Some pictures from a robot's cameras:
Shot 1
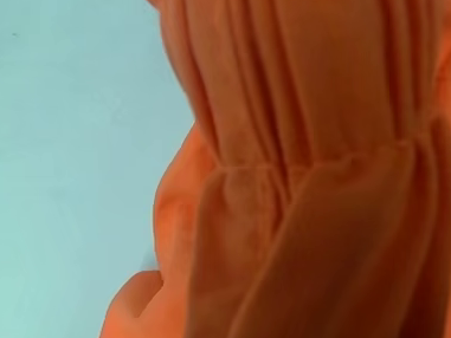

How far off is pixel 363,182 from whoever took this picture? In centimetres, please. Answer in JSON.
{"estimate_cm": 7.8}
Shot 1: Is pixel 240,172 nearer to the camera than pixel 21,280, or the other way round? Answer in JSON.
{"estimate": "pixel 240,172"}
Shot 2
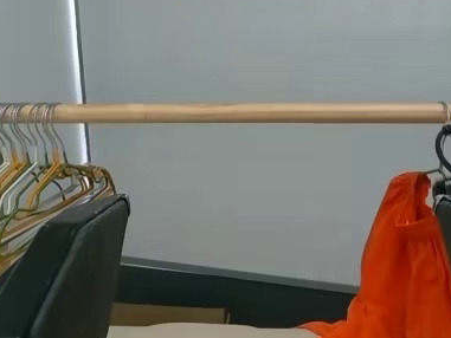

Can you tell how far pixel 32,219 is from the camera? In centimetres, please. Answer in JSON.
{"estimate_cm": 67.3}
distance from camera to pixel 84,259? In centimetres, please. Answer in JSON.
{"estimate_cm": 7.7}
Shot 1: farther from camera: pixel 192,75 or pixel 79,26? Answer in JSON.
{"estimate": "pixel 79,26"}
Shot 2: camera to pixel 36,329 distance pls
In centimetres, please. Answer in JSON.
{"estimate_cm": 6.3}
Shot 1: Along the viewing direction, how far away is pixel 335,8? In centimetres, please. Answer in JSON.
{"estimate_cm": 8.0}
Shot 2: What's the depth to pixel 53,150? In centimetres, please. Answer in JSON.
{"estimate_cm": 70.1}
